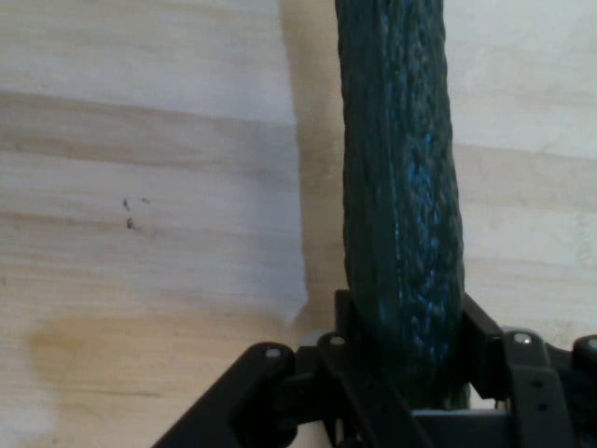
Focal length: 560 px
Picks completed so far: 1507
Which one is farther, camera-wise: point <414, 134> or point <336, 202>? Point <336, 202>
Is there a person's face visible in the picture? No
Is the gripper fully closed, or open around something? Open around something
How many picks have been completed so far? So far, 1507 picks have been completed.
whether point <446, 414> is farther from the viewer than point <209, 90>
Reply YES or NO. NO
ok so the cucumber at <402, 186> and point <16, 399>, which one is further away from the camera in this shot Point <16, 399>
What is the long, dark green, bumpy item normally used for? Eating, such as in salads
